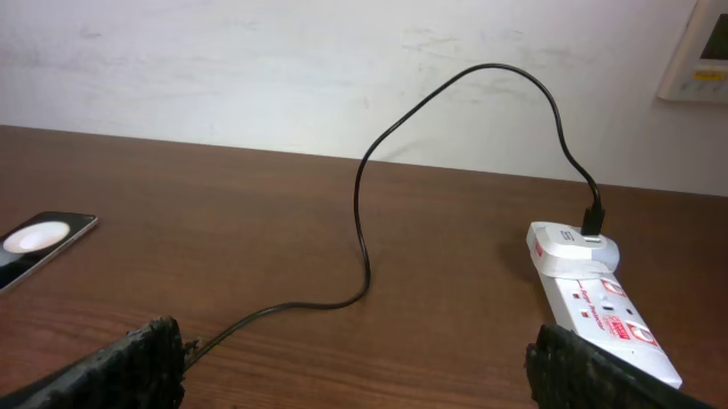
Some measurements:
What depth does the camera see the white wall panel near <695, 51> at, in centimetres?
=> around 47.4 centimetres
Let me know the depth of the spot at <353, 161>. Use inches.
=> around 24.6 inches
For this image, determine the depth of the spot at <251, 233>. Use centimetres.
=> around 43.1 centimetres
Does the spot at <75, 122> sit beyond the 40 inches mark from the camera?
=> nope
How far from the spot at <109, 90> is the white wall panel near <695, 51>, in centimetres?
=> around 88.6 centimetres
